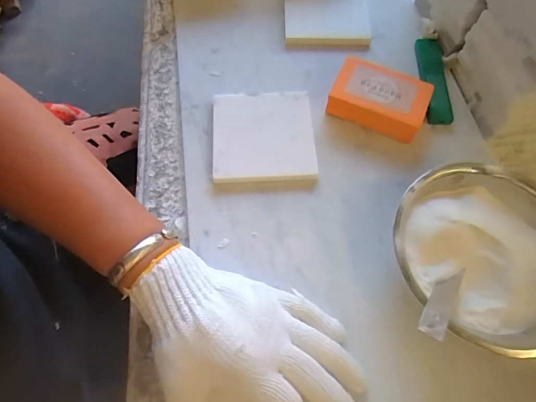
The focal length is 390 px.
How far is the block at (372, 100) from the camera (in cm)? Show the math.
Opposite edges: (332, 83), (425, 116)
Physical size ≈ 10.3 cm
Size in pixels = √((425 - 332)² + (116 - 83)²) = 99 px
Distance from the camera = focal length · physical size / size in pixels = 390 · 10.3 / 99 = 40.6 cm
